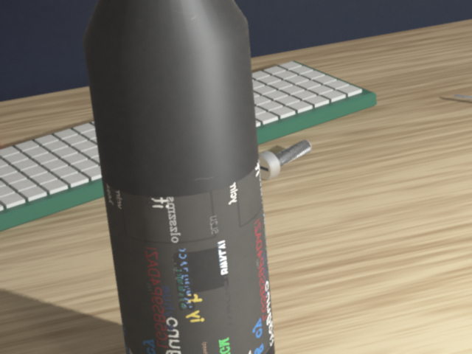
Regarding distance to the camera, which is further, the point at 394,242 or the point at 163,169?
the point at 394,242

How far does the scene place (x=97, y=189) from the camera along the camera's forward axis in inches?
40.67

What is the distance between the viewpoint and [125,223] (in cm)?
68.2

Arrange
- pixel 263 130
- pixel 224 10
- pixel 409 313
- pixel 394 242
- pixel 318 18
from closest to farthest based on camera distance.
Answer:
pixel 224 10 < pixel 409 313 < pixel 394 242 < pixel 263 130 < pixel 318 18

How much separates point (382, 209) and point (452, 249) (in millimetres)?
84

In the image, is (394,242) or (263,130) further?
(263,130)

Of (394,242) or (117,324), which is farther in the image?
(394,242)

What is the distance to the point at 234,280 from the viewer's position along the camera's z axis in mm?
692

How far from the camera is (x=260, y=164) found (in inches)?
40.91

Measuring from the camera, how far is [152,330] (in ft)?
2.31

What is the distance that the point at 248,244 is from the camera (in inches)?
27.29

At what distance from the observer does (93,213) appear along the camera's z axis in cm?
101.4

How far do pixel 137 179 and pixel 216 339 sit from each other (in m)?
0.10

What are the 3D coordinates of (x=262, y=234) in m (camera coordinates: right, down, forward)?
(0.015, 0.032, 0.709)

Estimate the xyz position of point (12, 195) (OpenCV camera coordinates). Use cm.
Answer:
(-18.0, 1.5, 101.7)

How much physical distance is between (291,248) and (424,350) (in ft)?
0.56

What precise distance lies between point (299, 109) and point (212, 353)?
18.39 inches

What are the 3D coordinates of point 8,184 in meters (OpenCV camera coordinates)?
(-0.188, 0.006, 1.042)

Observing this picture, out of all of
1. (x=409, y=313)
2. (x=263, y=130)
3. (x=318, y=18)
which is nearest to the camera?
(x=409, y=313)

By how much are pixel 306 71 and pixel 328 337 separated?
1.511 ft

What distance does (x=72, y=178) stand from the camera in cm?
103.9

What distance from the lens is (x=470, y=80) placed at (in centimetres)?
121.4

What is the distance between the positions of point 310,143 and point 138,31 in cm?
49.0
